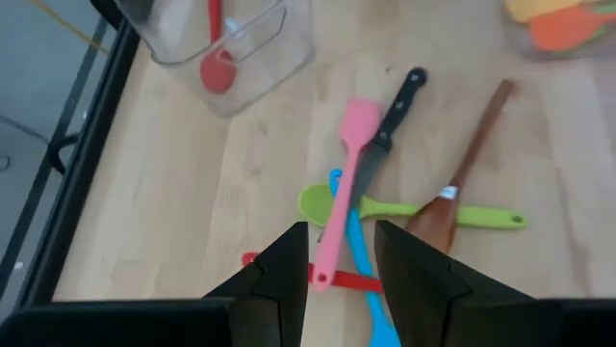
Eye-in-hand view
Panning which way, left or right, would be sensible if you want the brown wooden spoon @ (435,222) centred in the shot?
Right
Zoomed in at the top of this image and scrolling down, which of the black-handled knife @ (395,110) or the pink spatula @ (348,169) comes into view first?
The black-handled knife
